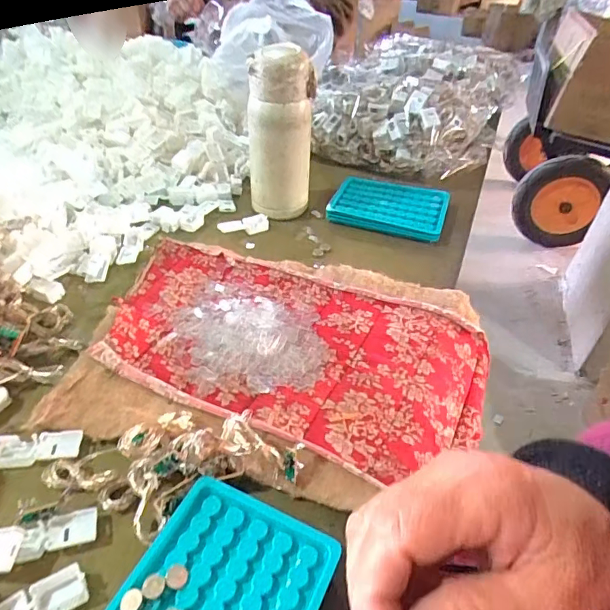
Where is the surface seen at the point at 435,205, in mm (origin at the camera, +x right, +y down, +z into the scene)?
(153, -117, 566)

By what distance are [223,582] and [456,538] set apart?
13.9 centimetres

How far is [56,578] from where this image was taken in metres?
0.267

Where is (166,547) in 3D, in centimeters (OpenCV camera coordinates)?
(-7.7, 13.4, 26.8)

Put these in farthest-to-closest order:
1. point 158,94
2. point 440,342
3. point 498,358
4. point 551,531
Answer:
point 498,358, point 158,94, point 440,342, point 551,531

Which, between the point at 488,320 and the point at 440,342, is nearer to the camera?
the point at 440,342

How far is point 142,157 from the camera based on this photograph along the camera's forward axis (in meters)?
0.599

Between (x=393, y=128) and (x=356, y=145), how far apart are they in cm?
5.4

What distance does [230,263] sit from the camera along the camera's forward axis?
18.81 inches

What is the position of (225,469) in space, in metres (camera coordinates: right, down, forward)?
(-0.052, 0.107, 0.314)

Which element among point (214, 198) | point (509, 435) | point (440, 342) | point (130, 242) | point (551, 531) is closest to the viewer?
point (551, 531)

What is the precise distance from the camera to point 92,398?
355mm

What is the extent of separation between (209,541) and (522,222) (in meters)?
1.712

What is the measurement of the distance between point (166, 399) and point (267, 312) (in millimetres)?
116

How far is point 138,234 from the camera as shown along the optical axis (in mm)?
521

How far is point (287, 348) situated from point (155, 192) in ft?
1.011

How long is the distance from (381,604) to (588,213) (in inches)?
73.56

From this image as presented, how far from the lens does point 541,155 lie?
5.657ft

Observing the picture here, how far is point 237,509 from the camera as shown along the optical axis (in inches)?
11.27

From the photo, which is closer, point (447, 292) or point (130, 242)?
point (447, 292)

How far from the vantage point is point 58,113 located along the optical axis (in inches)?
24.56

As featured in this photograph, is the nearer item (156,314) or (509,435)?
(156,314)

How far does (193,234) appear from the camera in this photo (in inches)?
21.44
